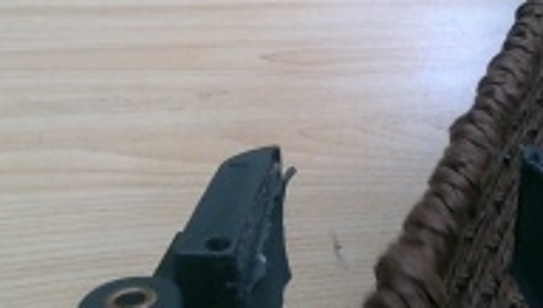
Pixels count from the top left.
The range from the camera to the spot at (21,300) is 21.6 cm.
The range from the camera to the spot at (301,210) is 25.1 cm.
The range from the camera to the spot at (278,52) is 32.1 cm.
